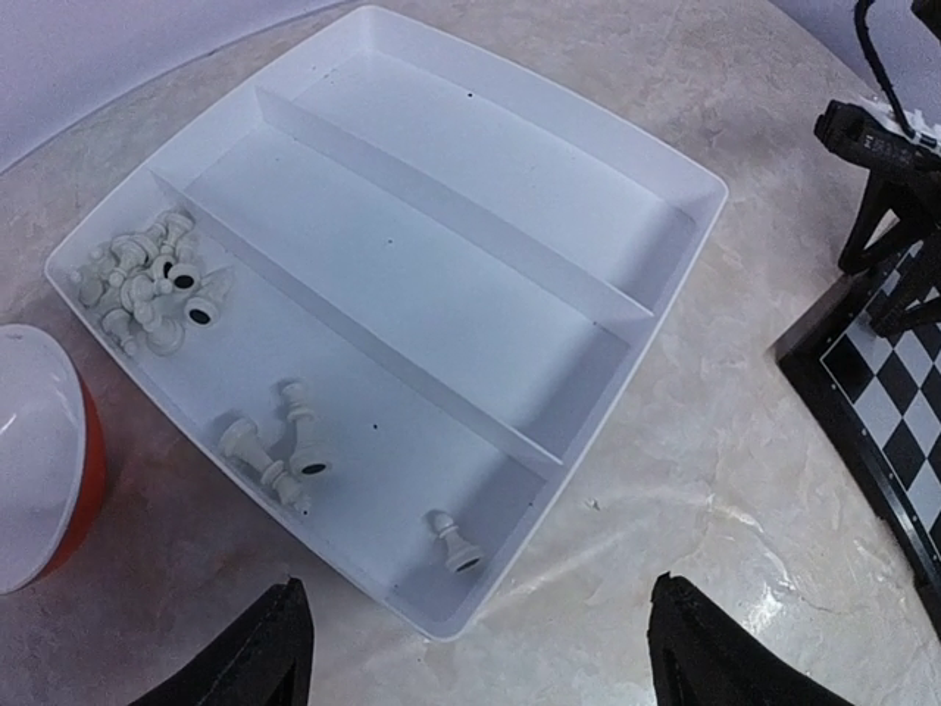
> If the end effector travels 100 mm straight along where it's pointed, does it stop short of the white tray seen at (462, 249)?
yes
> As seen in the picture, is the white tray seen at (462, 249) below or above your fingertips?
above
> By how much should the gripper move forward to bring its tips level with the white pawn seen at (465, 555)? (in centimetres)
7.8 cm
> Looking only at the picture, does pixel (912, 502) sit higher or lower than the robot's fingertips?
higher
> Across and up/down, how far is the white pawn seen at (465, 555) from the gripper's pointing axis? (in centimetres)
left: 0.3 cm / down: 7.0 cm
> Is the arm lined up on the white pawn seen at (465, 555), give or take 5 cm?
no
